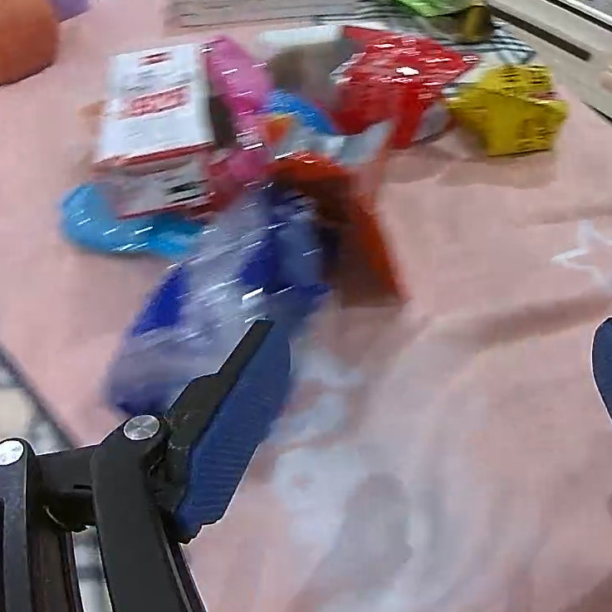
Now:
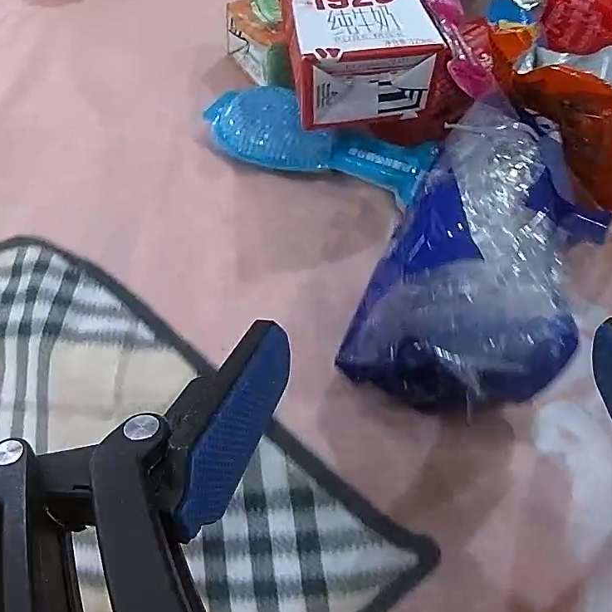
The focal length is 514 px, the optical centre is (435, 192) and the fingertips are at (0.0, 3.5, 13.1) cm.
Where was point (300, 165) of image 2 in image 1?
[120, 248]
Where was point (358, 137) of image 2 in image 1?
[175, 220]
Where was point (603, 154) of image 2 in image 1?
[352, 229]
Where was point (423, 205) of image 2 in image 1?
[166, 286]
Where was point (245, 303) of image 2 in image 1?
[76, 359]
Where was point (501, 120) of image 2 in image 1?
[250, 207]
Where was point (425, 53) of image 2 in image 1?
[194, 152]
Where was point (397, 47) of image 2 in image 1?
[170, 150]
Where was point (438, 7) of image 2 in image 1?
[238, 101]
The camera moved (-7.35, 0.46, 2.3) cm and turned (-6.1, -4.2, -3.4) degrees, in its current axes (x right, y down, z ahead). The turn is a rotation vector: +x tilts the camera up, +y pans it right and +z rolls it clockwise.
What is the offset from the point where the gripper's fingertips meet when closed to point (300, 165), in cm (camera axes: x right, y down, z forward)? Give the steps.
Match in image 1: (120, 248)
Lens distortion: too large to triangulate
Depth by eye ≈ 18.1 cm
Right of the camera ≈ -4.9 cm
Down from the camera ≈ -1.0 cm
Offset = (right, down, depth) − fingertips = (-4.9, -1.0, 18.1) − (0.0, 3.5, 13.1) = (-4.9, -4.5, 5.0) cm
Is that point where the fingertips would close? no
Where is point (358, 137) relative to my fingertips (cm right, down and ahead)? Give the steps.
Match in image 1: (175, 220)
Lens distortion: too large to triangulate
Depth by eye ≈ 19.3 cm
Right of the camera = (x − centre x) × depth / focal length = (358 − 435) × 19.3 / 514 = -2.9 cm
Down from the camera = (y − centre y) × depth / focal length = (137 − 192) × 19.3 / 514 = -2.1 cm
Offset = (right, down, depth) − fingertips = (-2.9, -2.1, 19.3) − (0.0, 3.5, 13.1) = (-2.9, -5.6, 6.2) cm
Is that point where the fingertips would close? no
